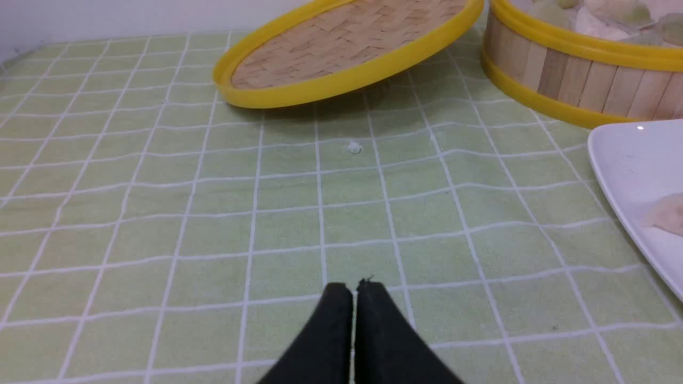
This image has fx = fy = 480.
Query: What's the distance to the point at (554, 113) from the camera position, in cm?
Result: about 40.7 cm
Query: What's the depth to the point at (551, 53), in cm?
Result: about 38.5 cm
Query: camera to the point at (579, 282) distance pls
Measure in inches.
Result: about 11.1 in
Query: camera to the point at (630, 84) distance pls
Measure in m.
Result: about 0.362 m
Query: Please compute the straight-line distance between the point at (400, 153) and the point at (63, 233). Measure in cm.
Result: about 25.3 cm
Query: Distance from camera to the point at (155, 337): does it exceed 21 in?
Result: no
